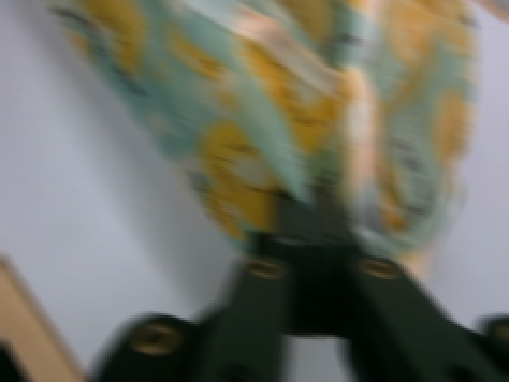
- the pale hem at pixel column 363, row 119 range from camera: 10.9 cm
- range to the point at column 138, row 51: 14.1 cm
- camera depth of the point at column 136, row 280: 16.3 cm
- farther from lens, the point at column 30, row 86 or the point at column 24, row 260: The point at column 30, row 86
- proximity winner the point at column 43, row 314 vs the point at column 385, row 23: The point at column 385, row 23
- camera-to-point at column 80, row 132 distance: 19.5 cm
